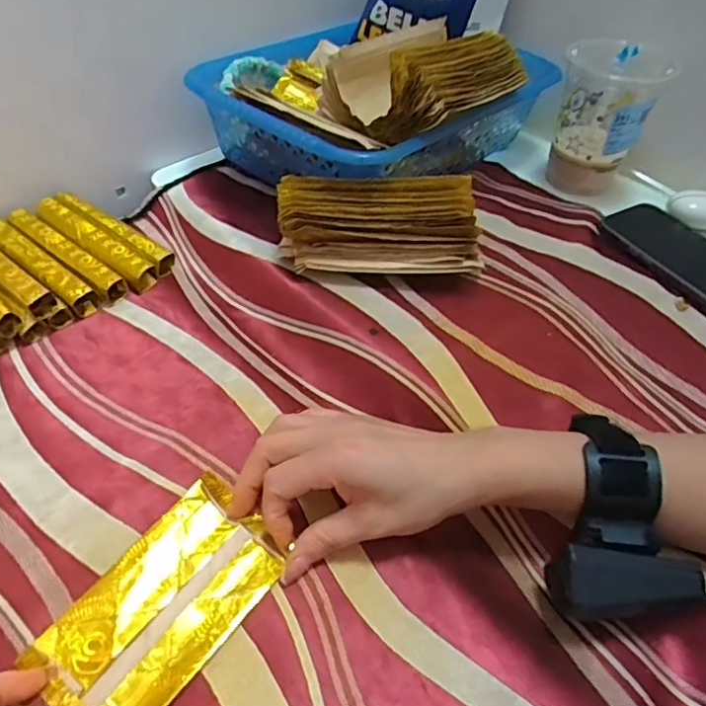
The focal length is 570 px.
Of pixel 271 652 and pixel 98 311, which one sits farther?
pixel 98 311

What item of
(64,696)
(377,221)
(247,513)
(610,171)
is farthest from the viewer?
(610,171)

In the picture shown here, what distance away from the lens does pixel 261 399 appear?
15.18 inches

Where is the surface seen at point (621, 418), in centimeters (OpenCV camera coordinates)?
(17.7, 4.3, 38.1)

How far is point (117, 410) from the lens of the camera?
1.227 ft

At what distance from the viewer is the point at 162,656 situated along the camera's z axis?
273 millimetres

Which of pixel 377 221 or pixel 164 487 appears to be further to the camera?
pixel 377 221

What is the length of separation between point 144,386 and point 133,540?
114 mm

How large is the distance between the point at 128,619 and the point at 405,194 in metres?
0.34

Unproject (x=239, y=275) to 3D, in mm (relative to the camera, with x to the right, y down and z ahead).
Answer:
(-96, -65, 479)

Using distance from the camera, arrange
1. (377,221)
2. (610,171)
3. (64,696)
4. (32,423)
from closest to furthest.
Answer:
(64,696) < (32,423) < (377,221) < (610,171)

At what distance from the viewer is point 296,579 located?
0.30m

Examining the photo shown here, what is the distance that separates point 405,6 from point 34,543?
1.778ft

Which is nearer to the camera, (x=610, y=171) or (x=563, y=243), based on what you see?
(x=563, y=243)

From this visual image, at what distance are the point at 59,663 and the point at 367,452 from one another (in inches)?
7.08

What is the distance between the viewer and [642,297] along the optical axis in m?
0.47

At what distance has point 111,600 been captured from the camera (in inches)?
11.41

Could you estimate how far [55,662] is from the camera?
271 millimetres

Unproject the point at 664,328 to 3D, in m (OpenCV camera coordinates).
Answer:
(0.242, -0.019, 0.449)

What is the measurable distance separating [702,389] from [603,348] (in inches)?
2.70

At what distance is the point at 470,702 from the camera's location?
272mm

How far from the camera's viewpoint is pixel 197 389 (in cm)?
39.1

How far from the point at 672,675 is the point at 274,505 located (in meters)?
0.22
